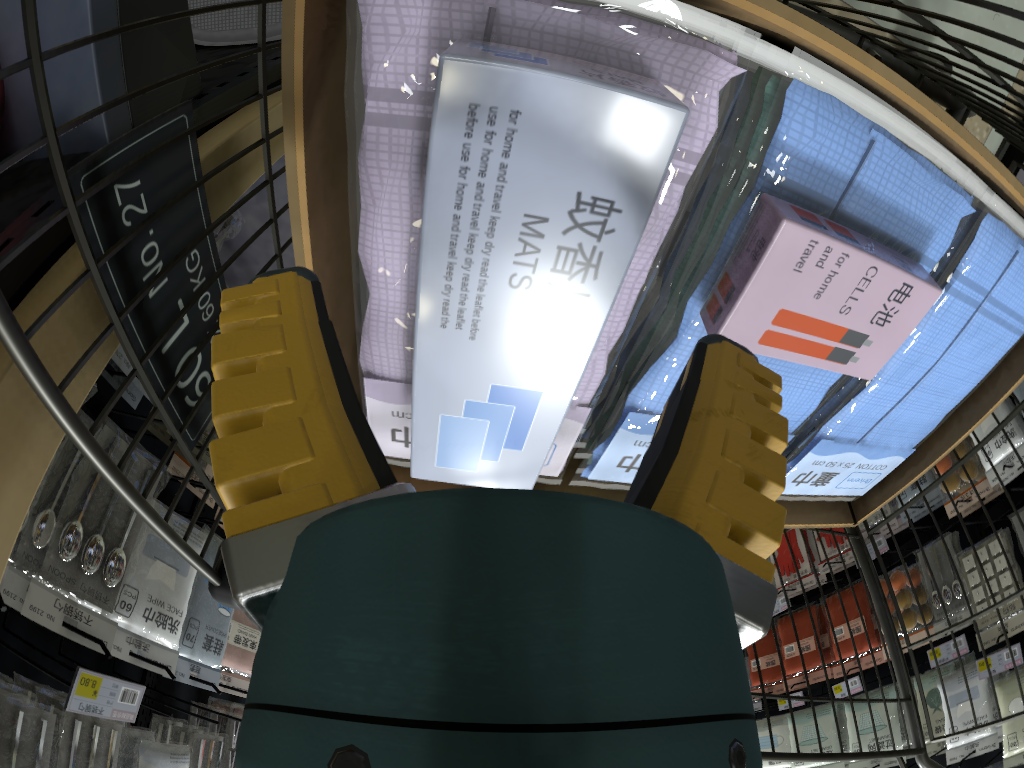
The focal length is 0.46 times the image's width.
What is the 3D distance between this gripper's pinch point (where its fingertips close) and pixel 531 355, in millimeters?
46

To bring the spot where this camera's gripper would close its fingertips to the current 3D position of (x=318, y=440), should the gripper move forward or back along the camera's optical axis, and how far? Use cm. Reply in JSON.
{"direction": "back", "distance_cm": 5.1}

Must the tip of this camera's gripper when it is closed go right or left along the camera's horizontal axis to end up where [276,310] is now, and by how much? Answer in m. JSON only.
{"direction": "left", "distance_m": 0.047}

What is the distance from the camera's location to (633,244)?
128mm

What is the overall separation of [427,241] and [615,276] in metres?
0.056

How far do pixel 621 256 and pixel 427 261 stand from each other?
57 millimetres

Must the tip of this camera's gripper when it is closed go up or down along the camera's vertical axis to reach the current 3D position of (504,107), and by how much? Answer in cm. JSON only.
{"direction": "up", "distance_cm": 5.9}

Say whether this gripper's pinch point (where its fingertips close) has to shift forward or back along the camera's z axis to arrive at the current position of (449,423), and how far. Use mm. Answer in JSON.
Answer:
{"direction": "forward", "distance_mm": 76}

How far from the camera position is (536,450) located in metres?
0.207

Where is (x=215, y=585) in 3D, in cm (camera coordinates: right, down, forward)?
(-18.0, 12.2, 23.0)

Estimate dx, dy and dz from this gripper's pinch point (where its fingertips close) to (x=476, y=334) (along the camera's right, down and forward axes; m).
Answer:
(-0.011, -0.010, 0.038)

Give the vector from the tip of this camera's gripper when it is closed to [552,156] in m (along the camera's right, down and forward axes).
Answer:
(0.011, -0.050, -0.009)

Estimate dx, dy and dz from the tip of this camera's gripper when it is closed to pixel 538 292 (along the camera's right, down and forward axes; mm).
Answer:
(9, -21, 24)

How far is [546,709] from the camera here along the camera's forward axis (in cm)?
3.1

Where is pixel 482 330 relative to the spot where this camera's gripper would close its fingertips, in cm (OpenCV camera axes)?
(-0.9, -1.1, 3.7)

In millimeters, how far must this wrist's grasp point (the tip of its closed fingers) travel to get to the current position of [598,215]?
46

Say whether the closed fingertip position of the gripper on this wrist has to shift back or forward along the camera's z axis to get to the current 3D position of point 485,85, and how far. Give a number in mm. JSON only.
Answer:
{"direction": "back", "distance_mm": 23}

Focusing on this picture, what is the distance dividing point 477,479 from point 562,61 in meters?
0.183

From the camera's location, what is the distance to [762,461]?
0.266ft

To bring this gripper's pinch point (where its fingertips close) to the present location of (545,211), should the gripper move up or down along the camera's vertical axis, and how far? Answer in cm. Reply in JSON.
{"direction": "up", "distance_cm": 4.0}
